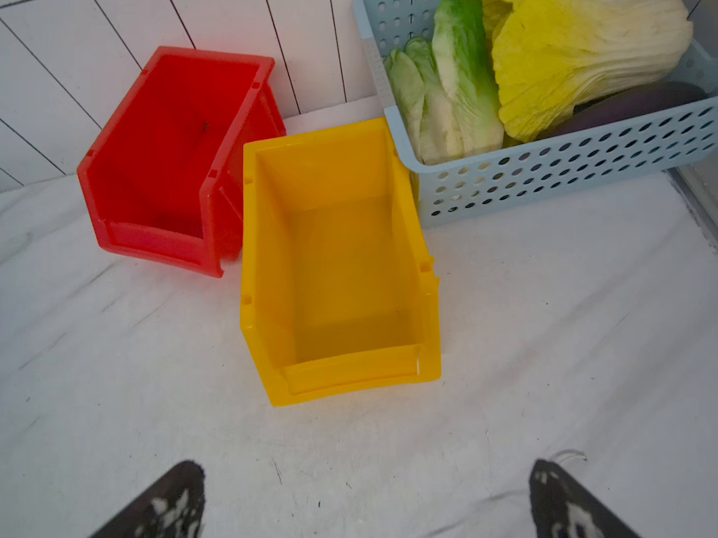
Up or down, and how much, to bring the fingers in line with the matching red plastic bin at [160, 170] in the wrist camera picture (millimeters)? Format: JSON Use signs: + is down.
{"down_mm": -35}

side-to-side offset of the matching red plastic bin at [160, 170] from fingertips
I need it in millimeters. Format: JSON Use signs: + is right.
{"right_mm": -208}

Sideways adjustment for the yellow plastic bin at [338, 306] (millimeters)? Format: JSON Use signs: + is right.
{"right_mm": -26}

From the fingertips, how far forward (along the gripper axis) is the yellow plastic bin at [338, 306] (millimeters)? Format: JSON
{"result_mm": 187}

